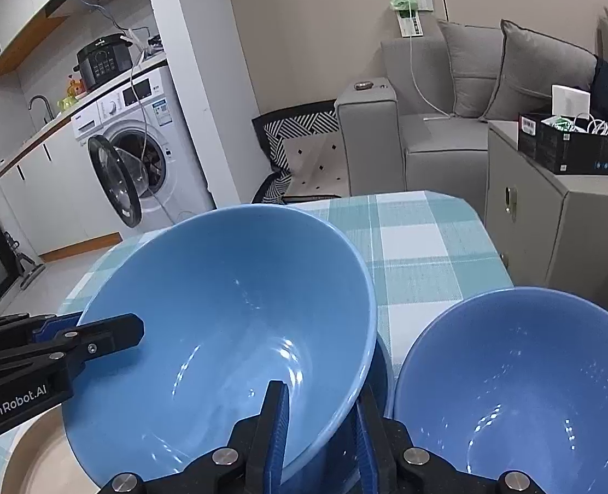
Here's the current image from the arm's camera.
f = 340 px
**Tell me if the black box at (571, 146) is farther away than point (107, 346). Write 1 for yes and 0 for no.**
1

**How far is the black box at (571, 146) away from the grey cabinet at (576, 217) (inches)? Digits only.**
4.4

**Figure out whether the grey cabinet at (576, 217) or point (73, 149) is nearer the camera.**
grey cabinet at (576, 217)

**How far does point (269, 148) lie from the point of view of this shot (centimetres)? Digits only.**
181.6

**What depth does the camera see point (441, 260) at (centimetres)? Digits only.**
35.7

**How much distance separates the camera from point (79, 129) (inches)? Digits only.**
51.7

